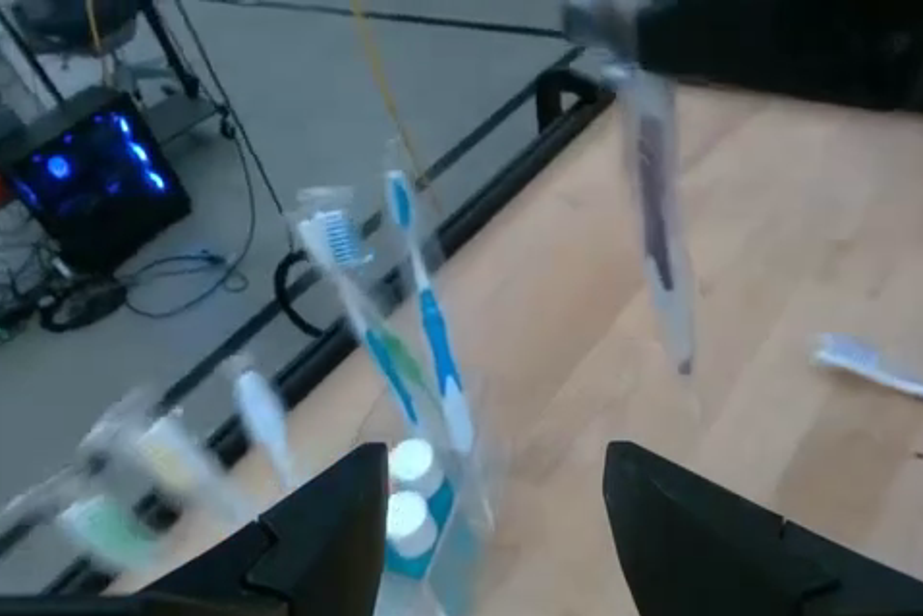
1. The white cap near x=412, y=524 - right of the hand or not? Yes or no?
No
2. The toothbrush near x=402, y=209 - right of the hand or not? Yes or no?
No
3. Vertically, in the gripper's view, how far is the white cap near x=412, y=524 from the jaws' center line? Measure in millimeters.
108 millimetres down
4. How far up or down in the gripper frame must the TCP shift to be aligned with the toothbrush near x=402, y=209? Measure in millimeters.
19 millimetres up
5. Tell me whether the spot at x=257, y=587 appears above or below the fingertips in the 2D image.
Below
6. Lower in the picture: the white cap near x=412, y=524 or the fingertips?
The white cap near x=412, y=524
